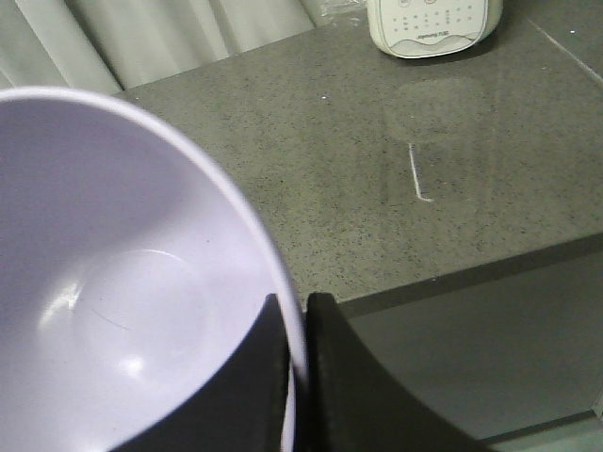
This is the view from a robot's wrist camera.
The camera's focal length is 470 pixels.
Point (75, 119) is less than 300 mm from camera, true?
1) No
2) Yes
2
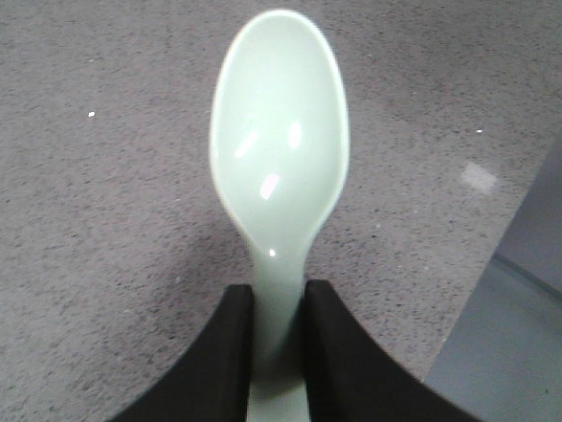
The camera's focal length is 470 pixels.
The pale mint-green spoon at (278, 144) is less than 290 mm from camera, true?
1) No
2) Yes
2
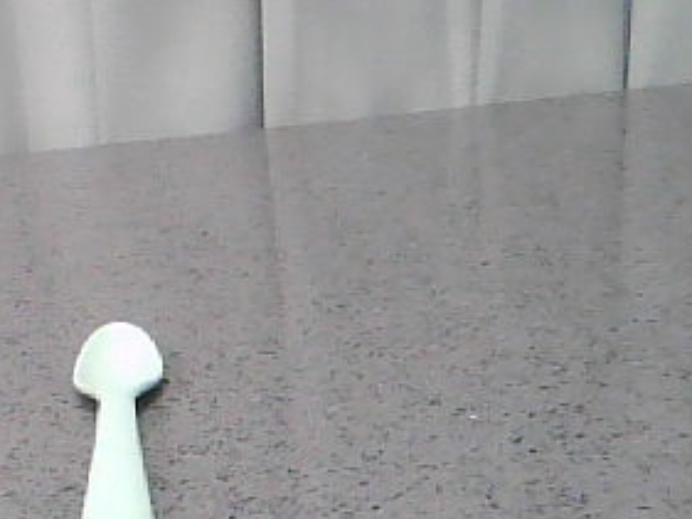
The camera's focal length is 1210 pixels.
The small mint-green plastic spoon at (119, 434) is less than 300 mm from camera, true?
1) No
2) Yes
1
